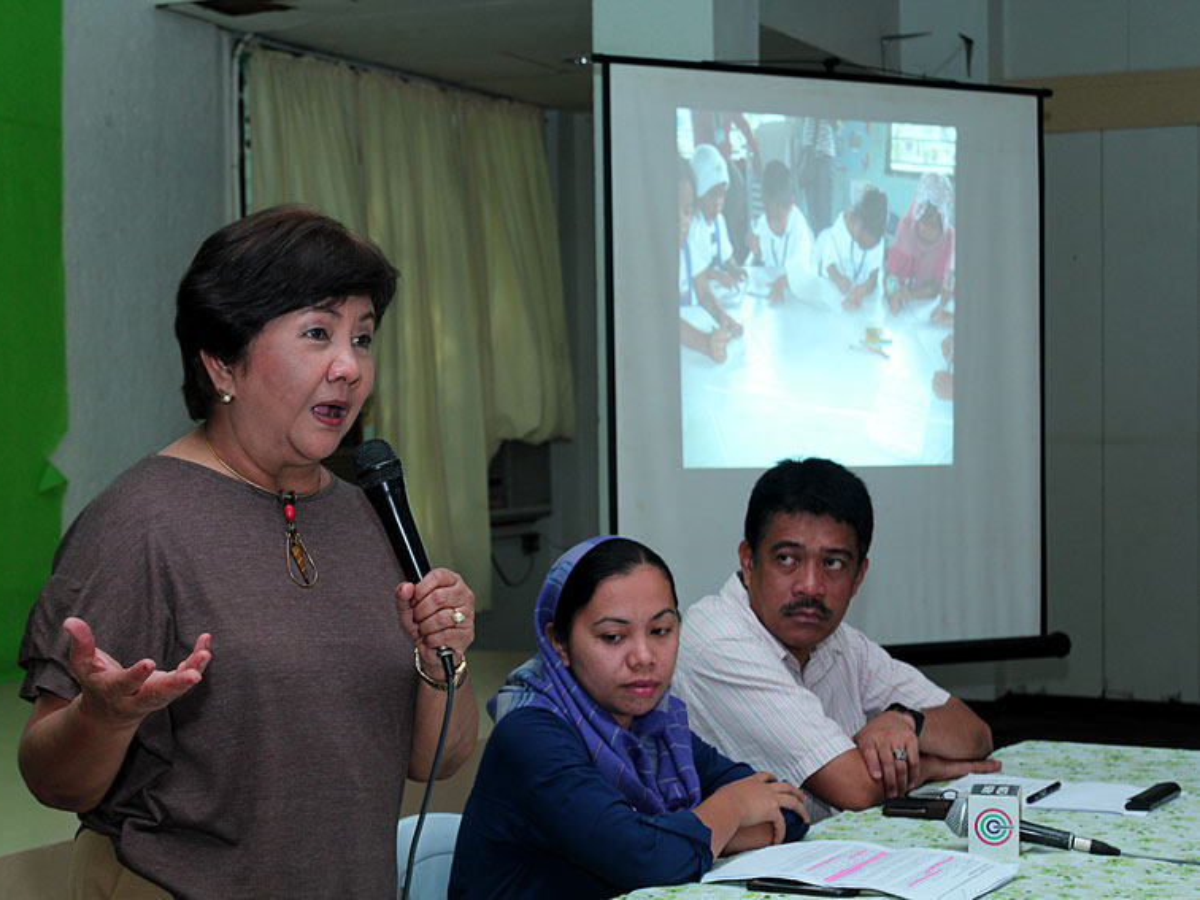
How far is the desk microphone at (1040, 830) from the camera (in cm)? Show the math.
Edges: (953, 802), (1120, 856)
True size across the line of sight ≈ 20.6 cm
Apparent size = √((1120 - 953)² + (856 - 802)²) = 176 px
Focal length ≈ 1500 px
Distance = focal length · true size / apparent size = 1500 · 20.6 / 176 = 175.6 cm
